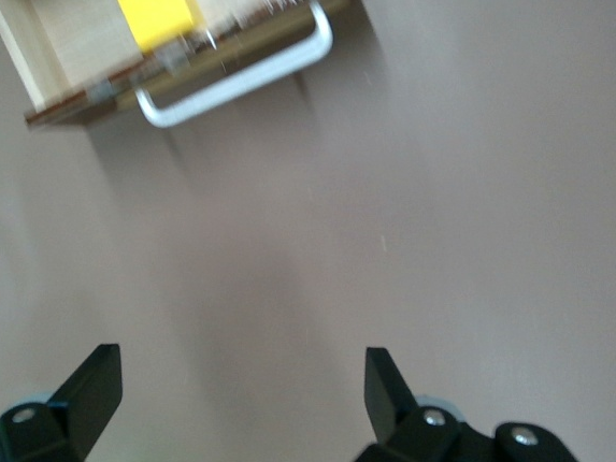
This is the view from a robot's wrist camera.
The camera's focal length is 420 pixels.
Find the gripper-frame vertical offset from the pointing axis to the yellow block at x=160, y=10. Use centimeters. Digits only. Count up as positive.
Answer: 19.0
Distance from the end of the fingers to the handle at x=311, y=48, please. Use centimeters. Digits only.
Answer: 23.3
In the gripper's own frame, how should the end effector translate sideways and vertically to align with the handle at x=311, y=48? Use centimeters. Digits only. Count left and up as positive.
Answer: -4.0, 15.9
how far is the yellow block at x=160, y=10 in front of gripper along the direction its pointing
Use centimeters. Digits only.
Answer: 17.5
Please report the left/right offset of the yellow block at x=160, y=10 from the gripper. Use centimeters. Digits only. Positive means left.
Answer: 7.4
